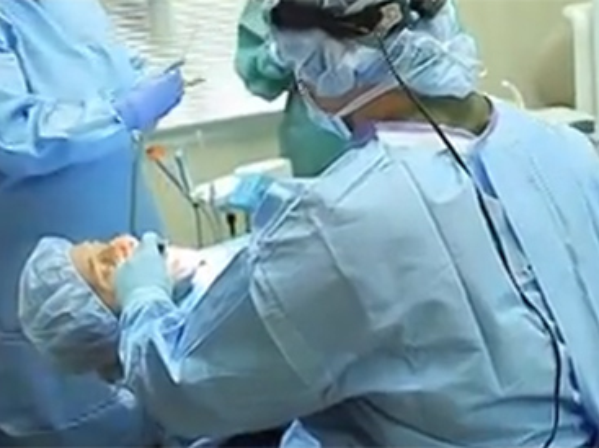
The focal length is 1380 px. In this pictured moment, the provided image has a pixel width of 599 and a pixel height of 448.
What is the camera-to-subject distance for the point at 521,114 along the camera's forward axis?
161cm

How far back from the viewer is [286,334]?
1.41 meters

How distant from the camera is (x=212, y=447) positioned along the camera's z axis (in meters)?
1.62

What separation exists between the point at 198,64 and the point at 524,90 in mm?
819

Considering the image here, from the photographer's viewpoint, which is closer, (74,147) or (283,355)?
(283,355)

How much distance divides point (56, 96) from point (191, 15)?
2.85 feet

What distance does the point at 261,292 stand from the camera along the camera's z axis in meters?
1.41

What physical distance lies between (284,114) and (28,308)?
131cm

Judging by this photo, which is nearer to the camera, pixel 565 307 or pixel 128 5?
pixel 565 307

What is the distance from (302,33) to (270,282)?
0.97ft

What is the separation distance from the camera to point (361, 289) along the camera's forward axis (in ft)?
4.55

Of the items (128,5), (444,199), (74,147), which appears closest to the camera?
(444,199)

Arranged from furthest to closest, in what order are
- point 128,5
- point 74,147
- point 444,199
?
point 128,5 > point 74,147 > point 444,199

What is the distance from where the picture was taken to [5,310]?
8.02 ft

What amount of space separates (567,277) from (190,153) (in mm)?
1805

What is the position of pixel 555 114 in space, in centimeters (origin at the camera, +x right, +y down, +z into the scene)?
(50, -22, 269)

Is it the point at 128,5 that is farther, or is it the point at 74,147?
the point at 128,5

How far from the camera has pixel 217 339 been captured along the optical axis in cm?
146

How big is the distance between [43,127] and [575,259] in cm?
104

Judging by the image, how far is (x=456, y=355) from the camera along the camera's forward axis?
1.44m

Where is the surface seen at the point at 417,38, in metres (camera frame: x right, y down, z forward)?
(0.13, -0.20, 1.49)

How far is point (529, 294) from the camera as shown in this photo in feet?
4.87

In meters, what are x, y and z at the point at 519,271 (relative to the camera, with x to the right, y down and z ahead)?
(0.24, 0.05, 1.48)
